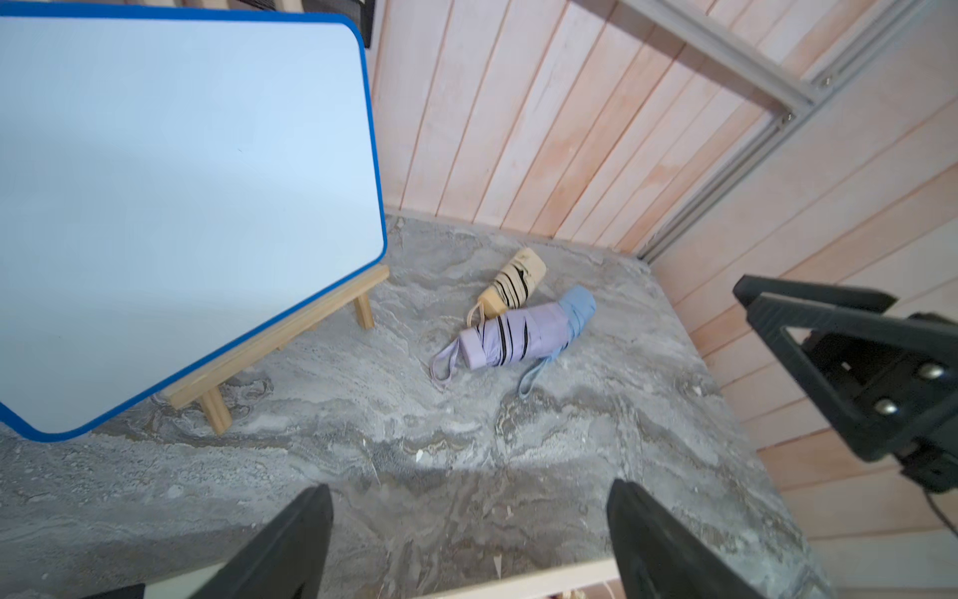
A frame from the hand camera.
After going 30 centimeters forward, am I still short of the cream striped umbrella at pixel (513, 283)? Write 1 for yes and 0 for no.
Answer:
1
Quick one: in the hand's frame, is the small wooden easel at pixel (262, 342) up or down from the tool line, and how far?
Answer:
Down 66 millimeters
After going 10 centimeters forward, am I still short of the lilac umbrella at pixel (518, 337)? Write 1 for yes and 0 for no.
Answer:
1
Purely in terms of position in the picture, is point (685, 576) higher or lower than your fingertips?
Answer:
Lower
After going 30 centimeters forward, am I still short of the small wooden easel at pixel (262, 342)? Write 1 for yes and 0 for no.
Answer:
0
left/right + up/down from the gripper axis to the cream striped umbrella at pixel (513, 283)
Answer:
Right 67 millimeters; down 116 millimeters
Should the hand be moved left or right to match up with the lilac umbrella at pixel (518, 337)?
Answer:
Right
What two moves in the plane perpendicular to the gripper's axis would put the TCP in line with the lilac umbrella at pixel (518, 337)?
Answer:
Right 64 millimeters; down 148 millimeters
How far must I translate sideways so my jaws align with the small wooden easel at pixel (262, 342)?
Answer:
Left 176 millimeters
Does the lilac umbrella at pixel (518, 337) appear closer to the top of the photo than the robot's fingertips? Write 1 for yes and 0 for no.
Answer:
1
